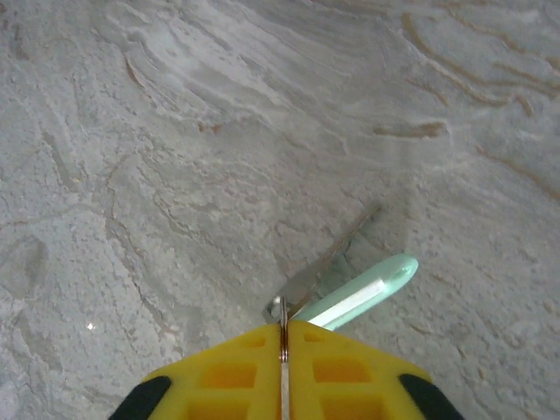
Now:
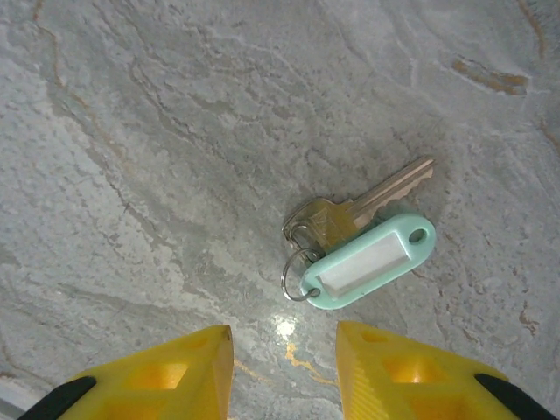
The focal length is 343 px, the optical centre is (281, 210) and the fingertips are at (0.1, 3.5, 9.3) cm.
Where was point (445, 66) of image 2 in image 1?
[369, 134]
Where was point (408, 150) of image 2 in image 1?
[361, 202]
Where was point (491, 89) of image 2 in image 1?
[415, 138]
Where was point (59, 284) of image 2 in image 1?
[85, 388]
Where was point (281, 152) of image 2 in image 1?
[255, 230]
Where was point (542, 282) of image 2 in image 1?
out of view
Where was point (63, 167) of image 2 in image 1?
[105, 276]
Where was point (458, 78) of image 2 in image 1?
[383, 138]
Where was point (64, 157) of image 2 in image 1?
[107, 267]
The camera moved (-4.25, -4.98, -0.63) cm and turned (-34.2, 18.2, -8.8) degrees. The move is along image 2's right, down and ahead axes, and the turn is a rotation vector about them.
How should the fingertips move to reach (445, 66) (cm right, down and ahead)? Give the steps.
In image 1: (369, 134)
Lens distortion: small
Without the rotation = (369, 134) rotated by (34.2, -18.2, 8.8) degrees = (301, -129)
Parallax in y = -129 - 66 = -195 px
Pixels from centre = -129 - 210 = -339 px
Depth = (focal length · move down - pixels from centre · move ahead) / parallax = (343 · (-4.98) - (-339) · (-0.63)) / (-195) = (-1708.14 - 213.57) / (-195) = -1921.71 / (-195) = 9.9 cm
Right of the camera = (x - centre x) · depth / focal length = (445 - 281) · 9.9 / 343 = 4.7 cm
Down from the camera = (y - centre y) · depth / focal length = (66 - 210) · 9.9 / 343 = -4.2 cm
From the fingertips = (right, down, depth) - fingertips = (4.7, -4.2, 9.9) - (0.1, 3.5, 9.3) = (4.6, -7.7, 0.6) cm
Between the fingers? no
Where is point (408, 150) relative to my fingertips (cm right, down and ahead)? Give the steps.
In image 1: (361, 202)
Lens distortion: small
Without the rotation = (361, 202) rotated by (34.2, -18.2, 8.8) degrees = (271, -25)
Parallax in y = -25 - 150 = -175 px
Pixels from centre = -25 - 210 = -235 px
Depth = (focal length · move down - pixels from centre · move ahead) / parallax = (343 · (-4.98) - (-235) · (-0.63)) / (-175) = (-1708.14 - 148.05) / (-175) = -1856.19 / (-175) = 10.6 cm
Right of the camera = (x - centre x) · depth / focal length = (408 - 281) · 10.6 / 343 = 3.9 cm
Down from the camera = (y - centre y) · depth / focal length = (150 - 210) · 10.6 / 343 = -1.9 cm
From the fingertips = (right, down, depth) - fingertips = (3.9, -1.9, 10.6) - (0.1, 3.5, 9.3) = (3.8, -5.4, 1.3) cm
Between the fingers? no
